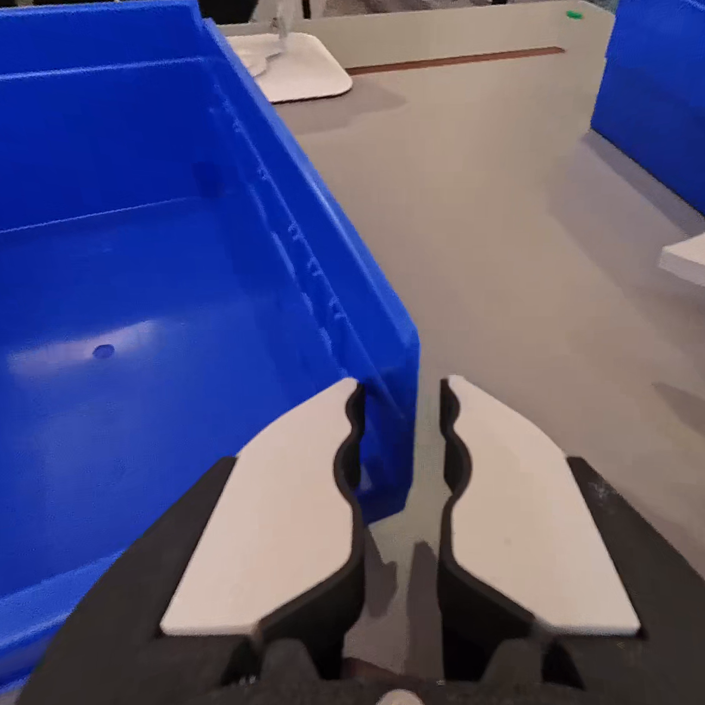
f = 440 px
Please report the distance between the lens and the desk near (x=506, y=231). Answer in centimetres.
That's 31.4 cm.
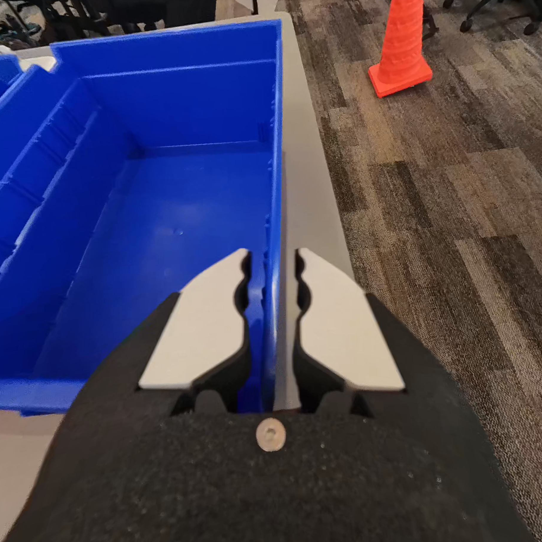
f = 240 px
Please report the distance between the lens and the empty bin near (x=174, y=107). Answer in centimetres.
That's 26.0 cm.
